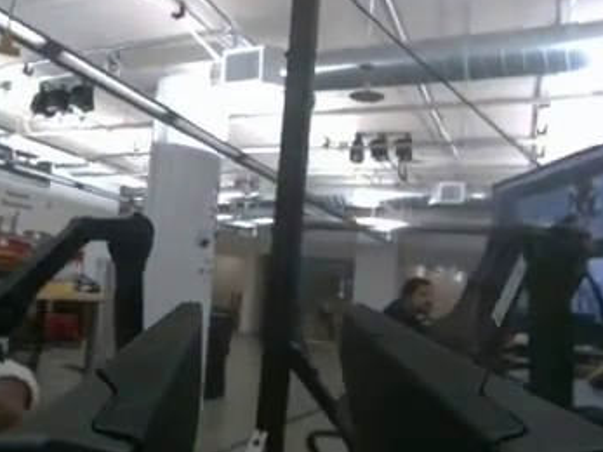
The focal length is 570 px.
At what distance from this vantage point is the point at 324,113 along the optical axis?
4919mm

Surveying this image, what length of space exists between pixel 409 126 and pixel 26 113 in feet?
10.84

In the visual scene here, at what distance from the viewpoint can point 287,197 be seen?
33.61 inches

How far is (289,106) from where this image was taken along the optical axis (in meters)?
0.88

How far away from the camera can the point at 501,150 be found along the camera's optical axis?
493.9cm

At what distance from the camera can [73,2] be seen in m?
3.68

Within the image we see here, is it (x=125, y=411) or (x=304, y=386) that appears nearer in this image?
(x=125, y=411)

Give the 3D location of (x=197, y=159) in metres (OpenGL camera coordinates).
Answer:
(-0.853, 0.543, -4.512)

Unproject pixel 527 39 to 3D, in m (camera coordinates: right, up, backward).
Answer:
(1.409, 1.185, -3.801)

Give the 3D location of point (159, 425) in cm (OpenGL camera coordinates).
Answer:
(-1.7, -2.4, -6.5)

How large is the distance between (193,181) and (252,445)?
383.2 cm

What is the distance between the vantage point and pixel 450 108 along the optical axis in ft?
16.06

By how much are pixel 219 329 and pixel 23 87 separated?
8.930ft

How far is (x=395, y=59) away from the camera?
3966mm

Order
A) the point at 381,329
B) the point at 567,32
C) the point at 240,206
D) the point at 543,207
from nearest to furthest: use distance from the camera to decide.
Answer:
the point at 381,329
the point at 543,207
the point at 567,32
the point at 240,206

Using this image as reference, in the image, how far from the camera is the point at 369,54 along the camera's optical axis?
3.97 meters

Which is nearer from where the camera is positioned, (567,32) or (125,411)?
(125,411)

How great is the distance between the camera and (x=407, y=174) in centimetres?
493.1

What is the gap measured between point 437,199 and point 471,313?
4.39 metres

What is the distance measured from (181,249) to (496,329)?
12.952 ft

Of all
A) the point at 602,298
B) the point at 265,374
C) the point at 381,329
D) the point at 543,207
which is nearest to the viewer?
the point at 381,329

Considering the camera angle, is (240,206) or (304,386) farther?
(240,206)

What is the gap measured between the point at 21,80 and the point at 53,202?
43.28 inches
